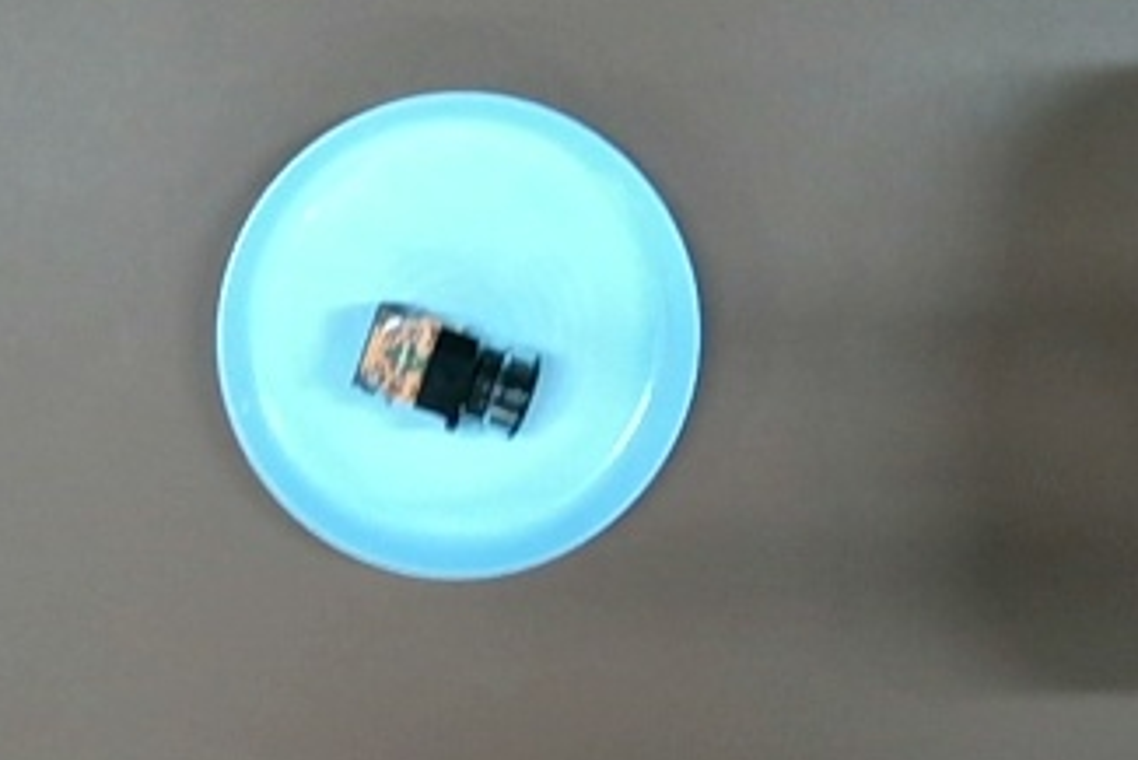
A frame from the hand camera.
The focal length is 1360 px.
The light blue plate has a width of 18.6 centimetres.
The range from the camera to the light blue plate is 52.6 centimetres.
